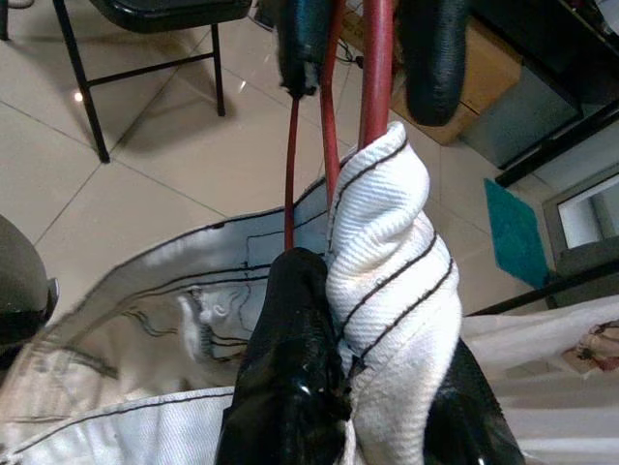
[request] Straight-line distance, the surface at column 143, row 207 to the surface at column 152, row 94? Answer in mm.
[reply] 362 mm.
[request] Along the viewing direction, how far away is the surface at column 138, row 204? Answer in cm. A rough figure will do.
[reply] 88 cm.
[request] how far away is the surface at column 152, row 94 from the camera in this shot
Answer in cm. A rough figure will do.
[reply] 105 cm.
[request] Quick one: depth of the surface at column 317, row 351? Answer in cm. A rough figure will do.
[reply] 6 cm.
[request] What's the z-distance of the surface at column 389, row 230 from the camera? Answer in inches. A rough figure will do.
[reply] 2 in.
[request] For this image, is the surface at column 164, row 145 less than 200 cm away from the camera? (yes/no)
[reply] Yes.
